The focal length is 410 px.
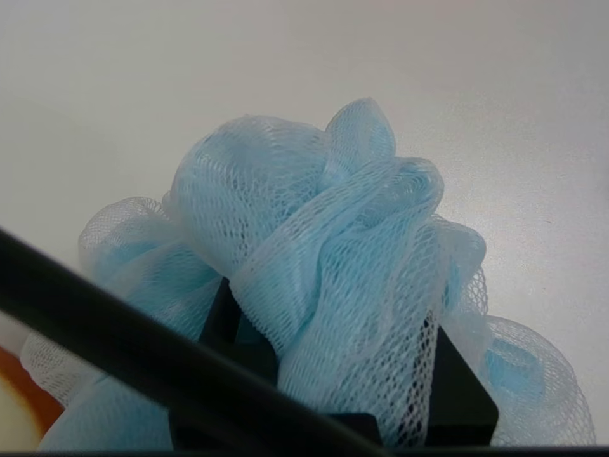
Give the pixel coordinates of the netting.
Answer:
(323, 223)

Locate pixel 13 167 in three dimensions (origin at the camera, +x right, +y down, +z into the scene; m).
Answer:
(-0.168, -0.035, 0.222)

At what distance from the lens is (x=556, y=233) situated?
235mm

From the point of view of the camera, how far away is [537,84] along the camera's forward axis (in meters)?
0.249

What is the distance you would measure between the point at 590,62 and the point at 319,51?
0.523ft

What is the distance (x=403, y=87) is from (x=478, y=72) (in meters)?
0.045

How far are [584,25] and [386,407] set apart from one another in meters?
0.283

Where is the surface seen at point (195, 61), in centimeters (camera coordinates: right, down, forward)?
(-6.5, -9.9, 23.9)

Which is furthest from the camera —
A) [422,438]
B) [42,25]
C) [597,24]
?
[597,24]

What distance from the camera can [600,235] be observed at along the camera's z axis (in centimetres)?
23.6

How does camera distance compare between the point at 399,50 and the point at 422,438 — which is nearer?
the point at 422,438

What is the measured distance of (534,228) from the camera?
23.4 cm

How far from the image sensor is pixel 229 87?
23.8 centimetres

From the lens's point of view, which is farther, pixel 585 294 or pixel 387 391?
pixel 585 294

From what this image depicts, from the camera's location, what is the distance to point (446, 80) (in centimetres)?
24.6

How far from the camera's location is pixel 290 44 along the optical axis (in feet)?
0.803

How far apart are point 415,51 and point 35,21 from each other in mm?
233

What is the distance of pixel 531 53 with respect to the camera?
0.252 meters
